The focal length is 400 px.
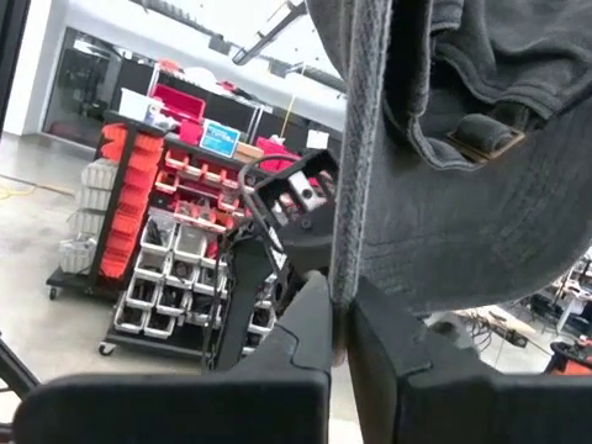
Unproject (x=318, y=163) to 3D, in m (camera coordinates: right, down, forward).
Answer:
(0.015, -0.037, 0.254)

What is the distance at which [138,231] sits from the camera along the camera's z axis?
8.066 ft

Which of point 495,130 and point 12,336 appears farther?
point 12,336

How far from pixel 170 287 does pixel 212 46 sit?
3.773 m

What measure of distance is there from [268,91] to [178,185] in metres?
3.257

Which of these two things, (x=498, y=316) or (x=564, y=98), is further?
(x=498, y=316)

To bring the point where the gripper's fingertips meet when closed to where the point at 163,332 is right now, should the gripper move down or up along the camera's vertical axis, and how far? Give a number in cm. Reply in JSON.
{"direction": "down", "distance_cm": 59.8}

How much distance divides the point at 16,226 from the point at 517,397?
396.9cm

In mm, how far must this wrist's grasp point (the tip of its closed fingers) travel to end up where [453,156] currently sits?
73

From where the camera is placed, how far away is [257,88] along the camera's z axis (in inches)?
198.48

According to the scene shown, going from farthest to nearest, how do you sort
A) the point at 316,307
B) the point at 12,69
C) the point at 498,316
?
the point at 498,316
the point at 12,69
the point at 316,307

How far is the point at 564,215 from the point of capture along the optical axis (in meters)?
0.164

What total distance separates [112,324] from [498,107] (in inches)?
92.51

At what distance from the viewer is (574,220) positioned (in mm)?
163

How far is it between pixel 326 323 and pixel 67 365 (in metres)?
2.277

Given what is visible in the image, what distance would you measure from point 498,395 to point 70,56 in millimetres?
6252

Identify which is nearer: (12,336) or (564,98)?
(564,98)

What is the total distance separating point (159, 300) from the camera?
2192mm

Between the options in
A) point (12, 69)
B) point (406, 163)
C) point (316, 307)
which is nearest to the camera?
point (316, 307)

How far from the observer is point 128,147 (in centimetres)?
239.5

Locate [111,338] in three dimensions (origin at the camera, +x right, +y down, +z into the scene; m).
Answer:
(-0.987, 0.624, 2.105)

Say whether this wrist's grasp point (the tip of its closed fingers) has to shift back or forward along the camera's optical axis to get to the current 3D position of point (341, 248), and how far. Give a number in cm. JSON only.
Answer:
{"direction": "back", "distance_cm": 2.0}

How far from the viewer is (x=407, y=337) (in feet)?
0.226

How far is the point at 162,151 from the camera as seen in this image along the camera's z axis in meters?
2.330

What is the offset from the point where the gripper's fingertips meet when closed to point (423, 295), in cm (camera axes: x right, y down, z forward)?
(4.0, 1.0, 4.7)

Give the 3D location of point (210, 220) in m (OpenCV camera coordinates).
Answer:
(-0.482, -0.010, 2.232)

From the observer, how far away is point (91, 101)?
17.116 ft
